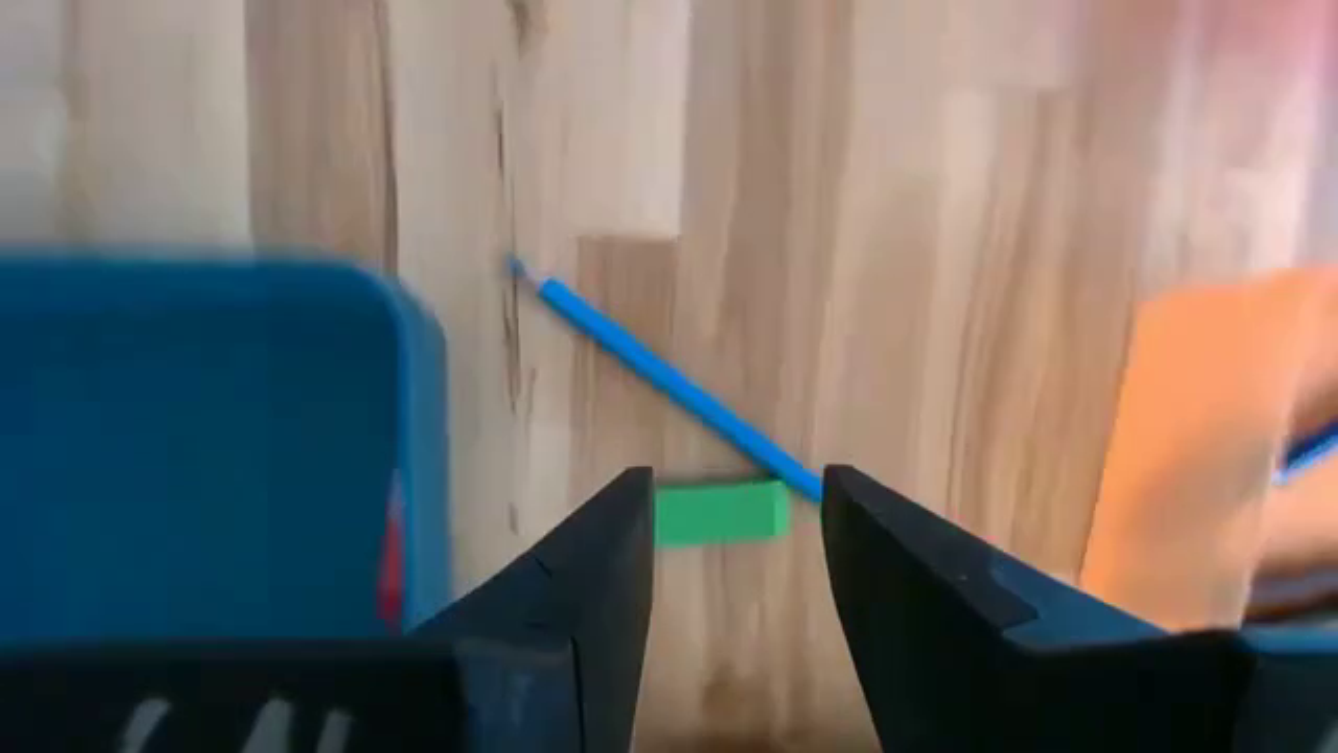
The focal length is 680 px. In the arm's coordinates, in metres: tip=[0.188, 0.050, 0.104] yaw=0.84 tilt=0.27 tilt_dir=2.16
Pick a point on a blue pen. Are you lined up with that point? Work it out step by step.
Blue pen: pixel (670, 388)
Going straight down, the gripper lands at: (690, 398)
Gap right in the picture ≈ -0.007 m
Gap up in the picture ≈ 0.003 m
Picture right, in the arm's axes = (cos(yaw), sin(yaw)) = (cos(0.84), sin(0.84)) = (0.667, 0.745)
Picture up, in the arm's axes = (-sin(yaw), cos(yaw)) = (-0.745, 0.667)
Move = gap right × picture right + gap up × picture up = -0.007 × (0.667, 0.745) + 0.003 × (-0.745, 0.667) = (-0.007, -0.003) m
Goal = tip + move = (0.188, 0.050) + (-0.007, -0.003) = (0.181, 0.047) m
Distance to move = √((-0.007)² + (-0.003)²) = 0.008 m
Lined up (within 0.02 m)? 0.008 < 0.02, so yes
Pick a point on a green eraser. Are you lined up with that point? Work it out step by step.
Green eraser: pixel (722, 511)
Going straight down, the gripper lands at: (690, 398)
Gap right in the picture ≈ 0.011 m
Gap up in the picture ≈ -0.038 m
Picture right, in the arm's axes = (cos(yaw), sin(yaw)) = (cos(0.84), sin(0.84)) = (0.667, 0.745)
Picture up, in the arm's axes = (-sin(yaw), cos(yaw)) = (-0.745, 0.667)
Move = gap right × picture right + gap up × picture up = 0.011 × (0.667, 0.745) + (-0.038) × (-0.745, 0.667) = (0.036, -0.017) m
Goal = tip + move = (0.188, 0.050) + (0.036, -0.017) = (0.224, 0.033) m
Distance to move = √(0.036² + (-0.017)²) = 0.040 m
Lined up (within 0.02 m)? 0.040 ≥ 0.02, so no
